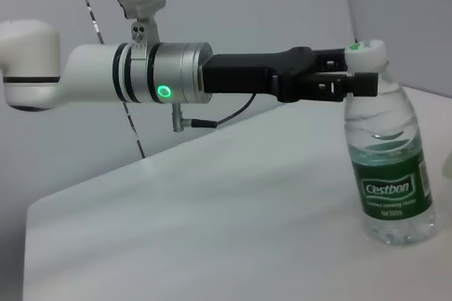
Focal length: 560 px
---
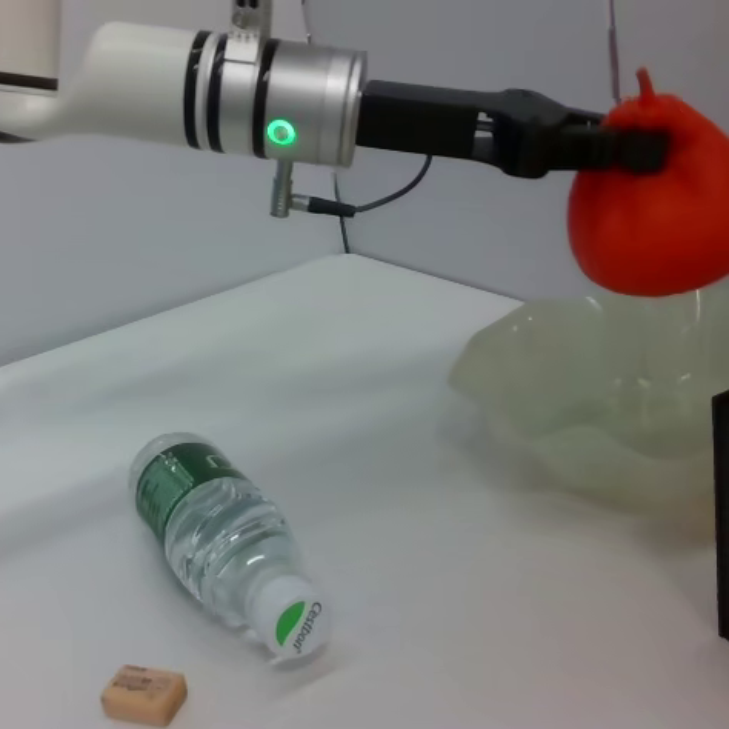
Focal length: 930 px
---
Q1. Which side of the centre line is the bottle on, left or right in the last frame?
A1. Left

